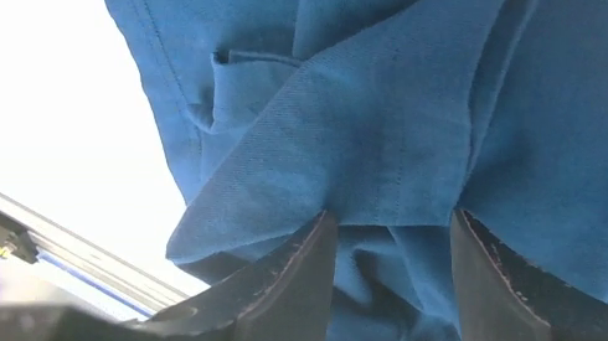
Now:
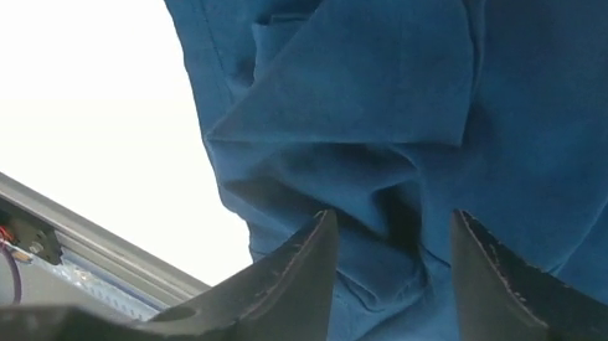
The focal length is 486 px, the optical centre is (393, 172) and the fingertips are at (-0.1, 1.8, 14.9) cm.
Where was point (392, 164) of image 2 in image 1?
[376, 236]
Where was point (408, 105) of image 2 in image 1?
[395, 193]
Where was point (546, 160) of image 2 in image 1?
[548, 237]
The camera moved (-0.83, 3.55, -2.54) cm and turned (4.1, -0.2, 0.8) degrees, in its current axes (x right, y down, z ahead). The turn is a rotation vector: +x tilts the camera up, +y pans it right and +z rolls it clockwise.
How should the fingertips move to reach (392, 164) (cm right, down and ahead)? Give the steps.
Match in image 1: (376, 236)
Lens distortion: small
Without the rotation = (376, 236) rotated by (-4.1, 0.2, -0.8) degrees = (379, 272)
Parallax in y = 272 - 164 = 108 px
Pixels from centre = 272 - 172 = 100 px
Depth = (focal length · move down - pixels from centre · move ahead) / parallax = (486 · 3.55 - 100 · (-2.54)) / 108 = (1725.3 - (-254)) / 108 = 1979.3 / 108 = 18.3 cm
Right of the camera = (x - centre x) · depth / focal length = (392 - 393) · 18.3 / 486 = 0.0 cm
Down from the camera = (y - centre y) · depth / focal length = (164 - 172) · 18.3 / 486 = -0.3 cm
Offset = (right, down, depth) - fingertips = (0.0, -0.3, 18.3) - (-0.1, 1.8, 14.9) = (0.1, -2.1, 3.4) cm
If I closed now, would that point be between the fingertips? no
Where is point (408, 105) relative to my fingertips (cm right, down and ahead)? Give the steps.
Match in image 1: (395, 193)
Lens distortion: small
Without the rotation = (395, 193) rotated by (-4.1, 0.2, -0.8) degrees = (397, 228)
Parallax in y = 228 - 105 = 123 px
Pixels from centre = 228 - 172 = 56 px
Depth = (focal length · move down - pixels from centre · move ahead) / parallax = (486 · 3.55 - 56 · (-2.54)) / 123 = (1725.3 - (-142.24)) / 123 = 1867.54 / 123 = 15.2 cm
Right of the camera = (x - centre x) · depth / focal length = (408 - 393) · 15.2 / 486 = 0.5 cm
Down from the camera = (y - centre y) · depth / focal length = (105 - 172) · 15.2 / 486 = -2.1 cm
Offset = (right, down, depth) - fingertips = (0.5, -2.1, 15.2) - (-0.1, 1.8, 14.9) = (0.6, -3.9, 0.3) cm
If I closed now, would that point be between the fingertips? no
